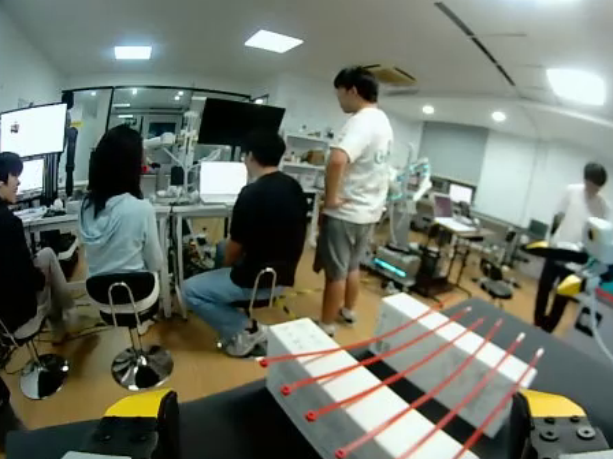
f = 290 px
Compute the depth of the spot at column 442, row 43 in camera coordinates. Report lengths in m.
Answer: About 2.29 m
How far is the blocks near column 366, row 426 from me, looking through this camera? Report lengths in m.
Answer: About 0.21 m
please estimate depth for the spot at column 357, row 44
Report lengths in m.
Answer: About 2.90 m
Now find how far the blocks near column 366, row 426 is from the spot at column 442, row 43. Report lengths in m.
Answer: About 3.24 m
